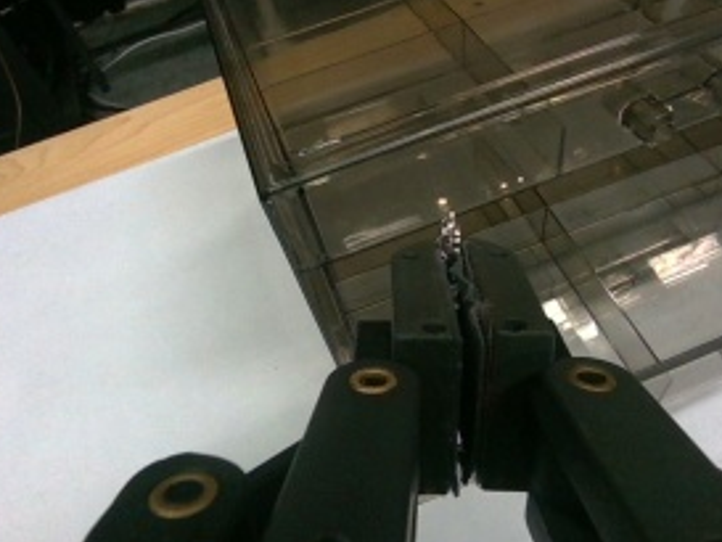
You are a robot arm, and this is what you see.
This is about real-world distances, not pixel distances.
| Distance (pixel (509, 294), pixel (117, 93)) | 1817 mm |
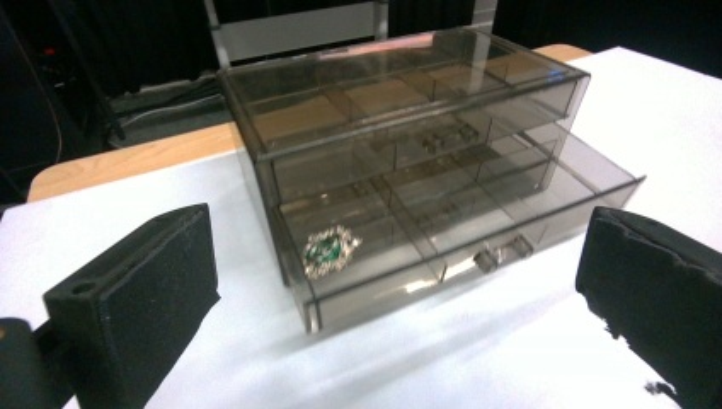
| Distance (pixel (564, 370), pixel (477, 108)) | 160 mm |
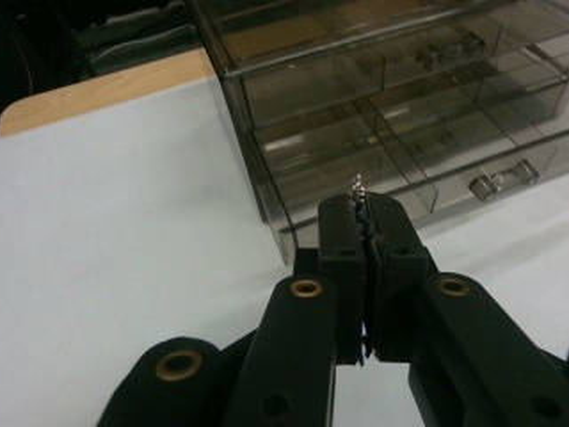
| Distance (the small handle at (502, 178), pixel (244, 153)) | 130 mm |
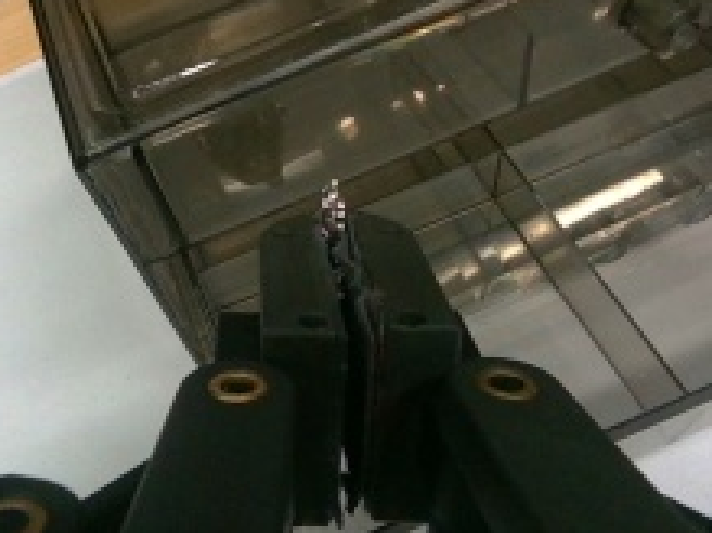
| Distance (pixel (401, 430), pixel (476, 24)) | 74 mm |
